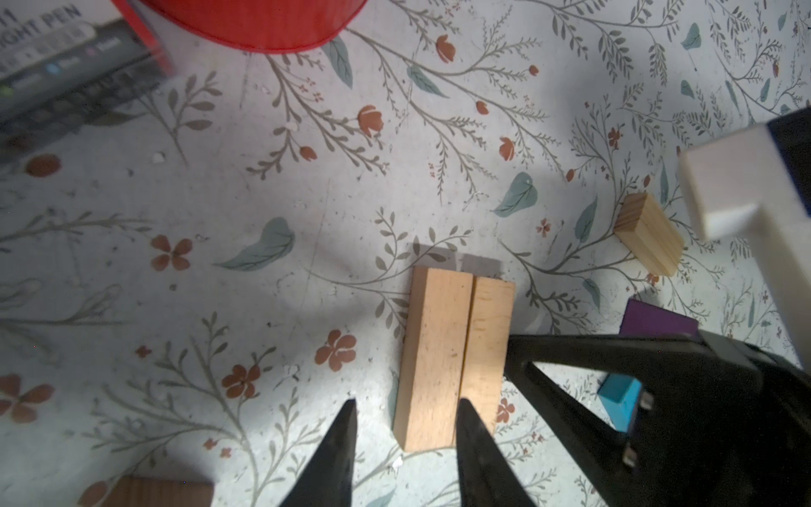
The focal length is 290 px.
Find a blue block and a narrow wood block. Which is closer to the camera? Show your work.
Blue block: at (618, 393), depth: about 19.0 cm
Narrow wood block: at (440, 289), depth: about 12.5 cm
Comparison: 12.5 < 19.0
Closer to the camera: narrow wood block
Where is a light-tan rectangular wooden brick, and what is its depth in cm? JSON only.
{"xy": [494, 293], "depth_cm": 13.7}
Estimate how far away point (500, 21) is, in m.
0.151
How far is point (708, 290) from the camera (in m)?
0.260
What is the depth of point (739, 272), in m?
0.284
